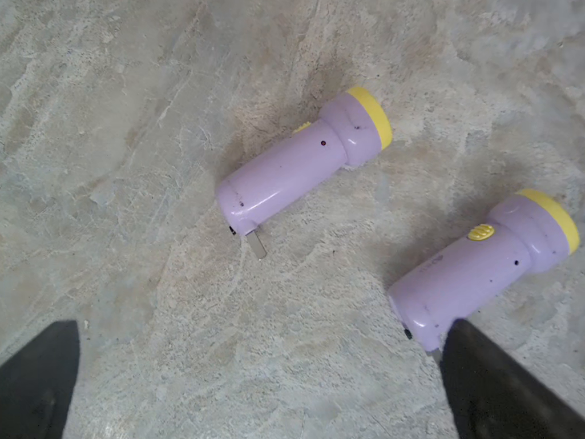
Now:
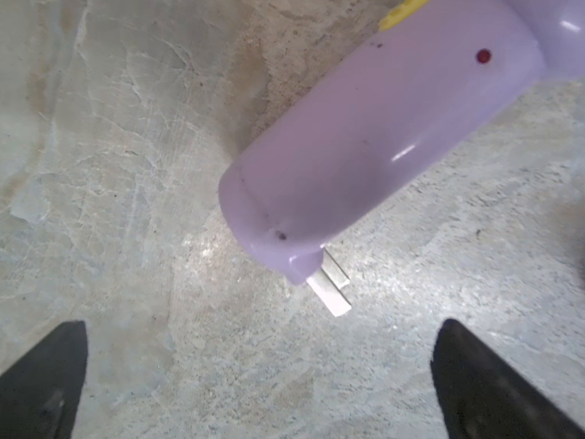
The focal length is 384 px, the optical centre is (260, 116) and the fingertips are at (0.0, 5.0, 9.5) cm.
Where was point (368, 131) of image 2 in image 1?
[282, 163]
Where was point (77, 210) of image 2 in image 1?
[128, 202]
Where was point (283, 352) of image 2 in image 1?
[222, 317]
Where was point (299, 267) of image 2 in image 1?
[246, 225]
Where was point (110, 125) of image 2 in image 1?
[162, 160]
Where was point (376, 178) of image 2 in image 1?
[283, 186]
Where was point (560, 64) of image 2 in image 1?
[351, 157]
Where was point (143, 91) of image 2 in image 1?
[183, 146]
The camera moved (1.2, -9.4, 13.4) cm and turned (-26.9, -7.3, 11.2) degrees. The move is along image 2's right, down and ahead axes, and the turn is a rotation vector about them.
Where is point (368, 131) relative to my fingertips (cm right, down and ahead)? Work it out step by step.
Same point in image 1: (282, 163)
Lens distortion: small
With the camera's turn undone = (282, 163) rotated by (26.9, 7.3, -11.2) degrees = (326, -34)
Shift in y = -34 - 131 = -165 px
Pixels from centre = -34 - 116 = -150 px
Depth = (focal length × move down - pixels from centre × move ahead) / shift = (384 × (-9.4) - (-150) × 13.4) / (-165) = (-3609.6 - (-2010)) / (-165) = -1599.6 / (-165) = 9.7 cm
Right of the camera = (x - centre x) × depth / focal length = (368 - 260) × 9.7 / 384 = 2.7 cm
Down from the camera = (y - centre y) × depth / focal length = (131 - 116) × 9.7 / 384 = 0.4 cm
From the fingertips = (right, down, depth) - fingertips = (2.7, 0.4, 9.7) - (0.0, 5.0, 9.5) = (2.7, -4.6, 0.2) cm
Would the fingertips close on that exact spot? no
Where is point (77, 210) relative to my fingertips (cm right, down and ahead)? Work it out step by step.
Same point in image 1: (128, 202)
Lens distortion: small
With the camera's turn undone = (128, 202) rotated by (26.9, 7.3, -11.2) degrees = (183, 38)
Shift in y = 38 - 210 = -172 px
Pixels from centre = 38 - 116 = -78 px
Depth = (focal length × move down - pixels from centre × move ahead) / shift = (384 × (-9.4) - (-78) × 13.4) / (-172) = (-3609.6 - (-1045.2)) / (-172) = -2564.4 / (-172) = 14.9 cm
Right of the camera ≈ -7.1 cm
Down from the camera ≈ 3.4 cm
From the fingertips = (right, down, depth) - fingertips = (-7.1, 3.4, 14.9) - (0.0, 5.0, 9.5) = (-7.1, -1.6, 5.4) cm
Would the fingertips close on that exact spot? no
